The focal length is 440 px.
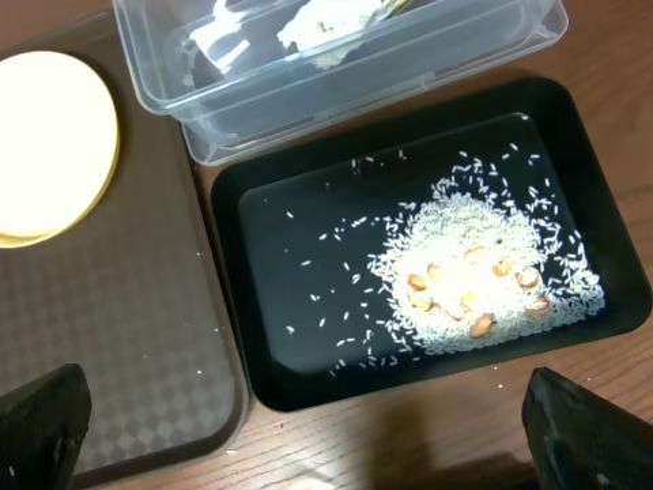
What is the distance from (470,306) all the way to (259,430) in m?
0.185

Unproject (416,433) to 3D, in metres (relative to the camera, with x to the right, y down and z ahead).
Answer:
(0.065, 0.137, 0.324)

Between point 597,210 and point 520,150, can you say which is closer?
point 597,210

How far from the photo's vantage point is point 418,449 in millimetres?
322

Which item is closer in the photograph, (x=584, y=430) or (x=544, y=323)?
(x=584, y=430)

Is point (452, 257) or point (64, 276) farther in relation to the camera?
point (64, 276)

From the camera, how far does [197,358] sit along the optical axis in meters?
0.349

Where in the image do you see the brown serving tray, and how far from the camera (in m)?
(75, 327), 0.364 m

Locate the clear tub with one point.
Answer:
(332,55)

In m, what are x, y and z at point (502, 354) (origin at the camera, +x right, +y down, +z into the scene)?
(0.125, 0.078, 0.322)

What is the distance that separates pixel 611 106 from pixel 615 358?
18.6 cm

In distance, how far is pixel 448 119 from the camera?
350 millimetres

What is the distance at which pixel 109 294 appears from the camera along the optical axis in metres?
0.365

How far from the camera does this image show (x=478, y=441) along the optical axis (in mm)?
319

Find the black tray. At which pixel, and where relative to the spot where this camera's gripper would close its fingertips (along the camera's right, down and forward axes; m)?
(278, 368), offset (-0.032, 0.061, 0.246)

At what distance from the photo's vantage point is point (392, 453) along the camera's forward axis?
1.062 feet

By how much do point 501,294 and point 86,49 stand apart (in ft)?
1.410

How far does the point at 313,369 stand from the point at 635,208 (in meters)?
0.264

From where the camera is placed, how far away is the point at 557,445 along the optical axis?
86mm

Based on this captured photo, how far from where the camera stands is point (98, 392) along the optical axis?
35.3cm
